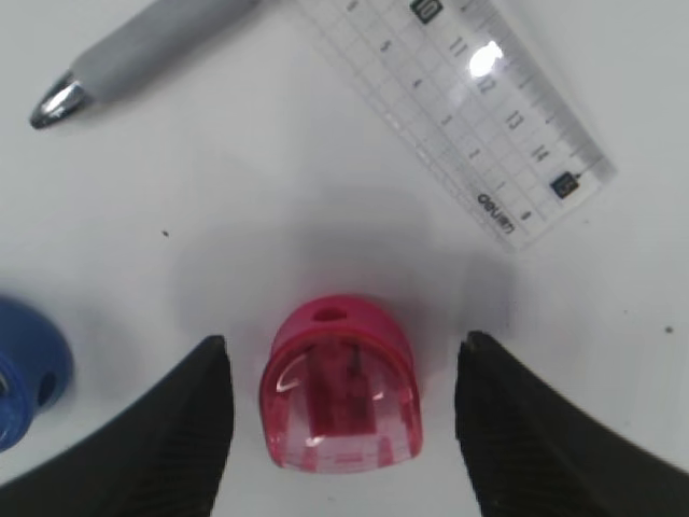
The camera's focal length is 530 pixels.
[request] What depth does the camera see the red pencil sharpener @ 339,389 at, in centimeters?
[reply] 12.0 cm
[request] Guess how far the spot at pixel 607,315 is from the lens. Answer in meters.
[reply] 0.129 m
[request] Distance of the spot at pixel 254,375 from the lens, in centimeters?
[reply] 13.8 cm
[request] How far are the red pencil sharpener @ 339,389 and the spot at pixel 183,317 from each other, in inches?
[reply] 1.7 in
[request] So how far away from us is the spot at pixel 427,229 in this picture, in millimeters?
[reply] 124 mm
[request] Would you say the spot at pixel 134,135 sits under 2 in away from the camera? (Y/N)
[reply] N
